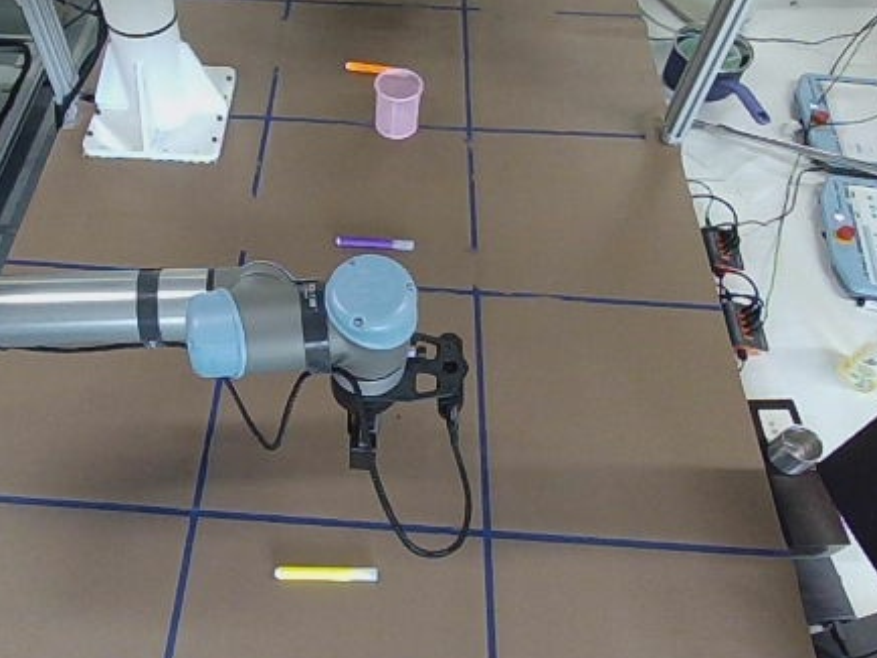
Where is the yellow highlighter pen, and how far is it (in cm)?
(342, 574), 97.3 cm
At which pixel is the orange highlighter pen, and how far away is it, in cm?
(350, 65), 157.1 cm
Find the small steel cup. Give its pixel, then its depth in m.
(795, 451), 1.092 m
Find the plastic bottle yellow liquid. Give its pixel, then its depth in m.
(865, 366), 1.213 m
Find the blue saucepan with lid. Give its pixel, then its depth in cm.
(728, 83), 161.3 cm
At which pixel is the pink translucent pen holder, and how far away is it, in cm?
(399, 101), 139.5 cm
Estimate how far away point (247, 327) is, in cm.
61.1
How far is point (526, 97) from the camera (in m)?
1.521
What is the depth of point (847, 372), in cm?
126.1
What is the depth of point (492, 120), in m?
1.487
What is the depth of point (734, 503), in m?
1.032
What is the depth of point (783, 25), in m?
1.856
